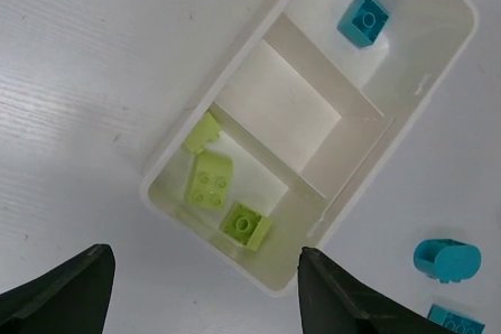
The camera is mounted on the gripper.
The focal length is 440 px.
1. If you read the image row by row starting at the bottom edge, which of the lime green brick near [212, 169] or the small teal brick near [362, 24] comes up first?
the lime green brick
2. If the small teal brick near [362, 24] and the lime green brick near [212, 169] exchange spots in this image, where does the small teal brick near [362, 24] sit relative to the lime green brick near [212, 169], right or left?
left
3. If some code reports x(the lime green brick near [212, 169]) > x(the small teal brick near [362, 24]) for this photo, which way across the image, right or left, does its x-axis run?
left
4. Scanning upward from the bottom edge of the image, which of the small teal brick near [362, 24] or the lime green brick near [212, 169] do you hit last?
the small teal brick
